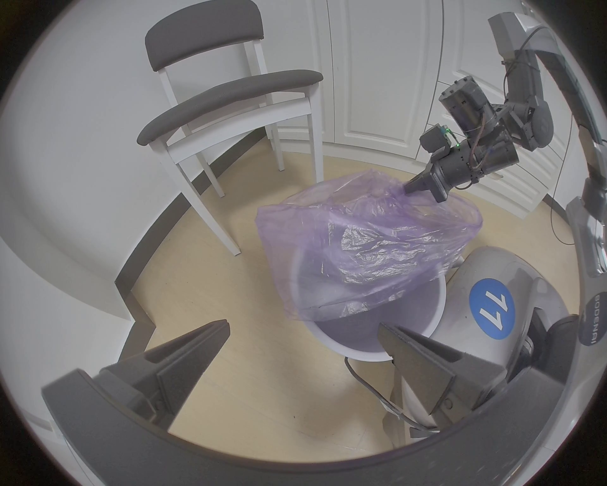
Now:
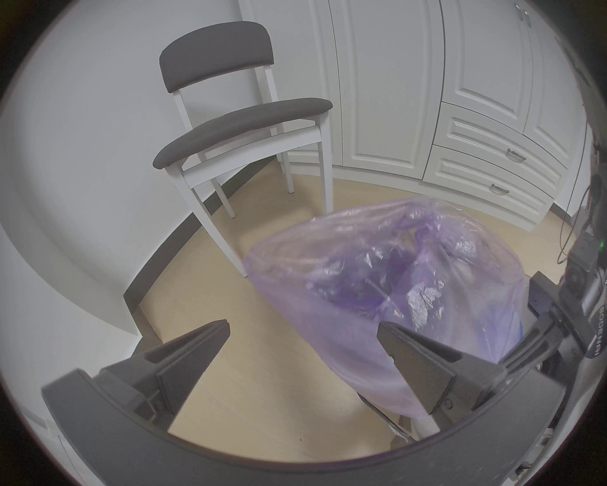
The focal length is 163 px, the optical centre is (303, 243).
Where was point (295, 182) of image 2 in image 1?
[285, 160]
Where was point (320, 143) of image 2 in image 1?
[309, 116]
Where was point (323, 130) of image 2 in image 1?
[313, 102]
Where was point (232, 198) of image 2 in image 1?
[221, 177]
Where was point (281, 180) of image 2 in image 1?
[271, 158]
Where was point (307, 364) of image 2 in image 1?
[298, 340]
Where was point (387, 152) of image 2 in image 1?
[380, 129]
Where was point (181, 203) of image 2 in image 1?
[169, 183]
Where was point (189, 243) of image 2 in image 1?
[178, 224]
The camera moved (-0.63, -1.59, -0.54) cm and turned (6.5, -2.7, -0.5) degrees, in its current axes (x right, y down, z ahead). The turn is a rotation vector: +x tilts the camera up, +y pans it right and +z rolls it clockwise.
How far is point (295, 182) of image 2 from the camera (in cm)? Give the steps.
Match in image 1: (285, 160)
Lens distortion: too large to triangulate
Depth by eye ≈ 88.6 cm
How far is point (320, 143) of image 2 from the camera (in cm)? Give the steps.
Match in image 1: (309, 116)
Lens distortion: too large to triangulate
Depth by eye ≈ 35.7 cm
